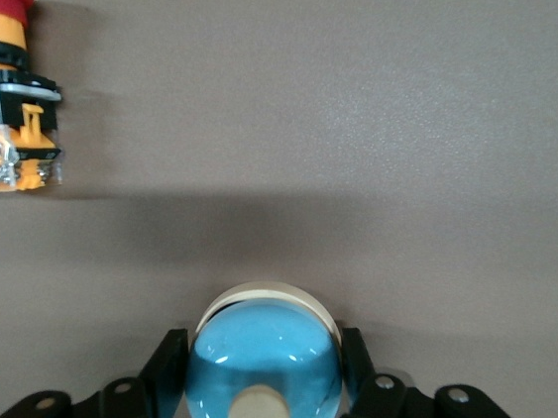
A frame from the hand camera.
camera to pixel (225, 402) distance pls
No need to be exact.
approx. 5 in

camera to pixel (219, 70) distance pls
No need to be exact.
approx. 6 in

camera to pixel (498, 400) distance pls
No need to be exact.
approx. 6 in

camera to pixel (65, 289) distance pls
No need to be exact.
approx. 6 in

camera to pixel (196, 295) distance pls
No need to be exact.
approx. 6 in

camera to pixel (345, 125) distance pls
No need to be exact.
approx. 6 in

